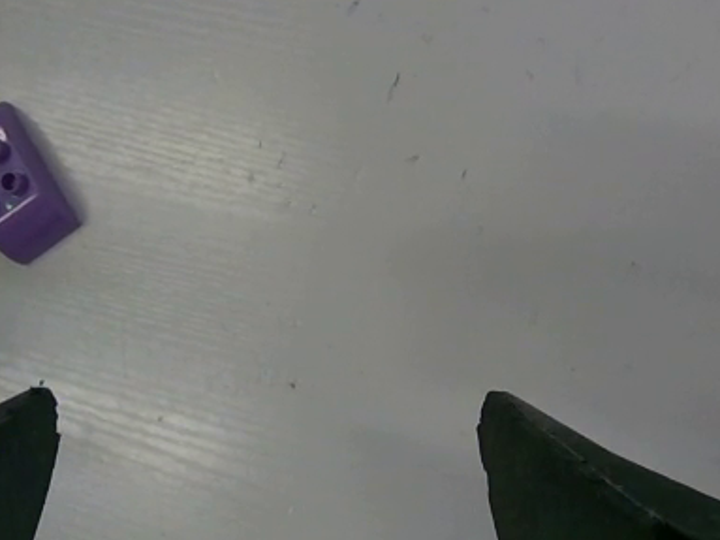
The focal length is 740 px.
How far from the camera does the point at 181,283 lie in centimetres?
29.9

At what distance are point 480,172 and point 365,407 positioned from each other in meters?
0.10

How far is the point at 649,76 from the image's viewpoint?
280 mm

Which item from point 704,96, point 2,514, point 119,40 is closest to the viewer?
point 2,514

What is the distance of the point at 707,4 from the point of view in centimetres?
27.9

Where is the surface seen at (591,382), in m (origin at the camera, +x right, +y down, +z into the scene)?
(0.085, 0.042, 0.280)

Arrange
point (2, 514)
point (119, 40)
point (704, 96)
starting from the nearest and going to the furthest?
point (2, 514) < point (704, 96) < point (119, 40)

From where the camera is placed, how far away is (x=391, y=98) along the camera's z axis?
0.956 ft

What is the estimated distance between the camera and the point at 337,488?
290 mm

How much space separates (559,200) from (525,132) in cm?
2.8

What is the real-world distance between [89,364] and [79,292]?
0.03m

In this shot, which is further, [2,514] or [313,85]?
[313,85]

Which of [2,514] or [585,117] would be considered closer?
[2,514]

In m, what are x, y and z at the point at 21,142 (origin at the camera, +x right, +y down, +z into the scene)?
(-0.139, -0.053, 0.295)

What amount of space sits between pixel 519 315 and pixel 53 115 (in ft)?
0.69

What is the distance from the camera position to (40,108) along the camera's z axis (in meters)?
0.31

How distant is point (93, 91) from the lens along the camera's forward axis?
30.6 centimetres

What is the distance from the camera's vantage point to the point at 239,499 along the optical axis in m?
0.29

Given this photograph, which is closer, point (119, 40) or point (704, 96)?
point (704, 96)

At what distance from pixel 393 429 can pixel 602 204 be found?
0.12 meters

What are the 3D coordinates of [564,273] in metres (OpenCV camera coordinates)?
(0.075, 0.002, 0.282)

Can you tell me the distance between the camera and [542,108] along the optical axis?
0.28 metres

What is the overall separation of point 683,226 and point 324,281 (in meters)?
0.13
